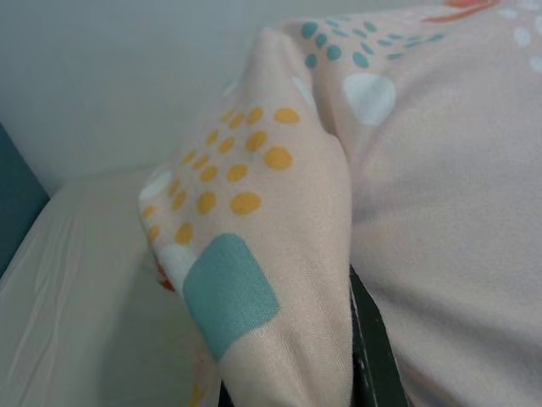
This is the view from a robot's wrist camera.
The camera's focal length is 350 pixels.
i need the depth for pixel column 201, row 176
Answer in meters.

0.10 meters.

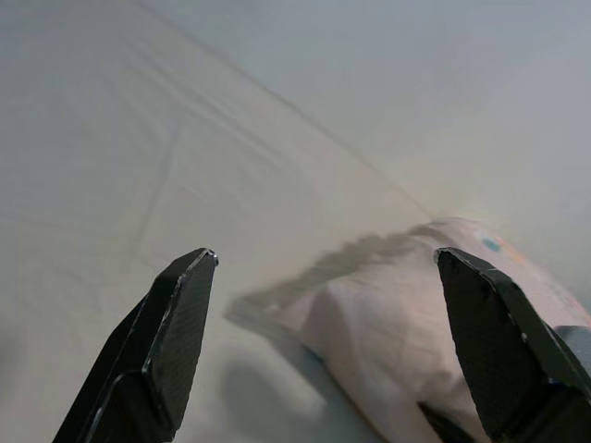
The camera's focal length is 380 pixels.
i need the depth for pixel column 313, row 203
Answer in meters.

0.57 meters.

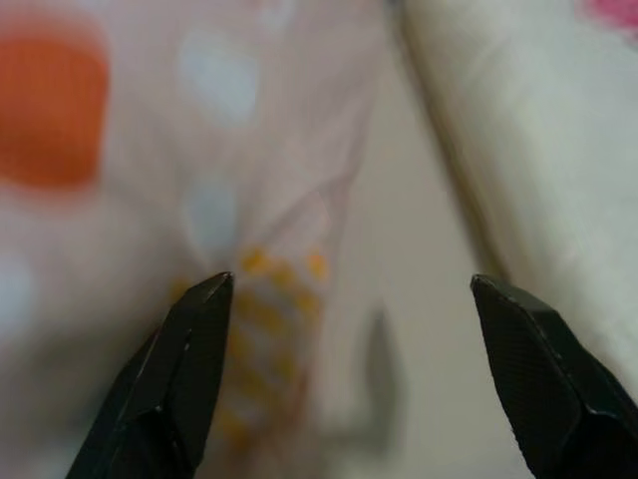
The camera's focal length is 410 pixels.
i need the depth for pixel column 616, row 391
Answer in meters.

0.07 meters.

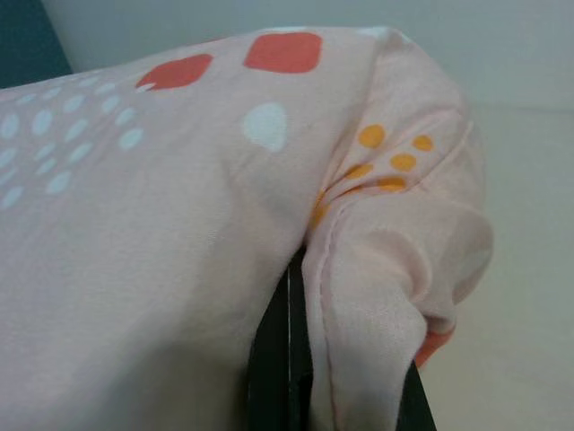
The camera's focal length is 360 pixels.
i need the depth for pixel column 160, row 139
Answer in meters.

0.10 meters.

